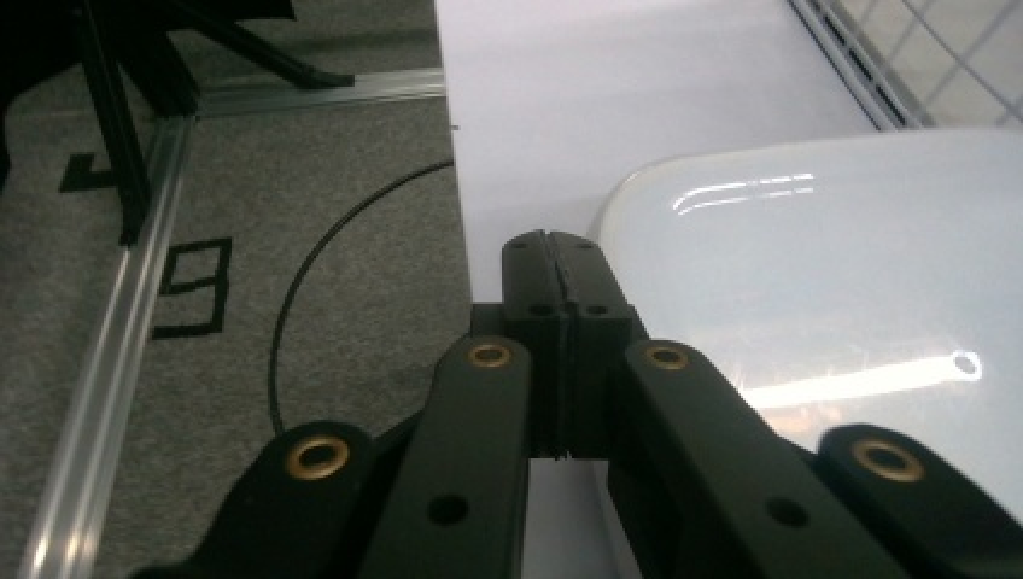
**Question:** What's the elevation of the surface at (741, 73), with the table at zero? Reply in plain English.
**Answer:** The surface at (741, 73) is 0.0 centimetres above the table.

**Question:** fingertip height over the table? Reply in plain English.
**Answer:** To bring its tips level with the table, the hand must descend 4.9 centimetres.

